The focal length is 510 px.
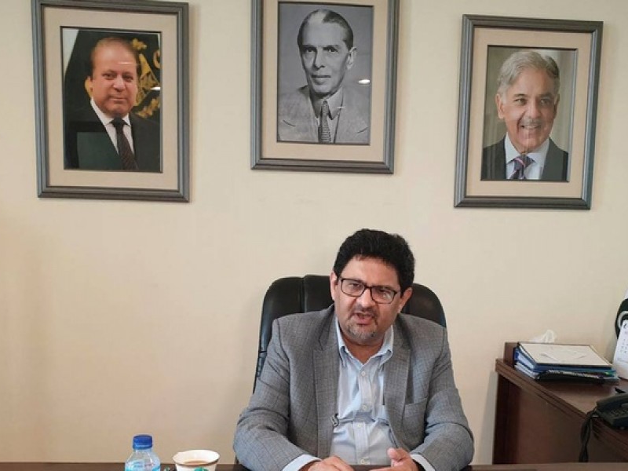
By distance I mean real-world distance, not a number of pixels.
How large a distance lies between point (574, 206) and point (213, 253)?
4.96 ft

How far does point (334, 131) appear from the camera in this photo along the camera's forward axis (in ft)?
6.76

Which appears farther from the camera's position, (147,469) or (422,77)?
(422,77)

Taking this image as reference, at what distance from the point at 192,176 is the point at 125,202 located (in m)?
0.28

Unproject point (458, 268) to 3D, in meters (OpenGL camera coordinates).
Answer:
(0.61, -0.14, -2.15)

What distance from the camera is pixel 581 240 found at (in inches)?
85.2

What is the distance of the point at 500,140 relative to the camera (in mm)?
2101

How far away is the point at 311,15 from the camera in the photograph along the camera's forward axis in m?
2.01

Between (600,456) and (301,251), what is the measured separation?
1241mm

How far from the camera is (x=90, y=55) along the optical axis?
1994 mm

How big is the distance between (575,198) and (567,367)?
2.36ft

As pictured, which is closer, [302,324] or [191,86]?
[302,324]

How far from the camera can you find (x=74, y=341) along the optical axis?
2097mm

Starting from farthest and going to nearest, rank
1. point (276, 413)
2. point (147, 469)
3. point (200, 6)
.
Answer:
point (200, 6) > point (276, 413) > point (147, 469)

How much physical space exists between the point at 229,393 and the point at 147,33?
1.47 metres

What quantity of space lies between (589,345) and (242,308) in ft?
4.83

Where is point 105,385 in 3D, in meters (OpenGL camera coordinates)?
(-0.85, -0.61, -2.11)

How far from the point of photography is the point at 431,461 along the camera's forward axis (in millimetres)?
1183

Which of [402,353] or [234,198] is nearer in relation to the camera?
[402,353]

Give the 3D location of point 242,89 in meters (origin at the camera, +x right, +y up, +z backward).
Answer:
(-0.28, 0.58, -2.04)

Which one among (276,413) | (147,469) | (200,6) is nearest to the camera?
(147,469)

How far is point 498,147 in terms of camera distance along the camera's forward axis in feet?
6.90

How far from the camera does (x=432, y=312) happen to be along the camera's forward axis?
1.61 m
